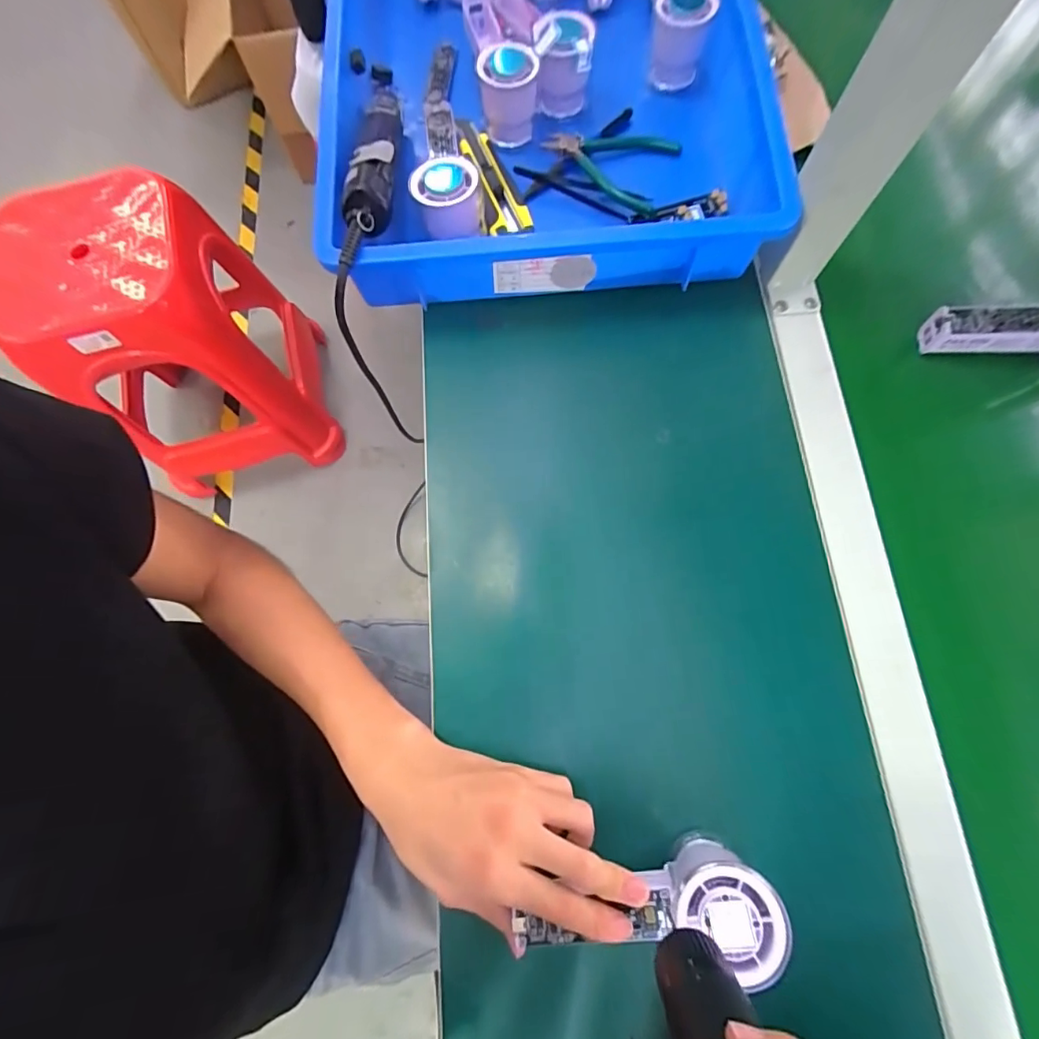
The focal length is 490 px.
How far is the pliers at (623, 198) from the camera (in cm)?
44.9
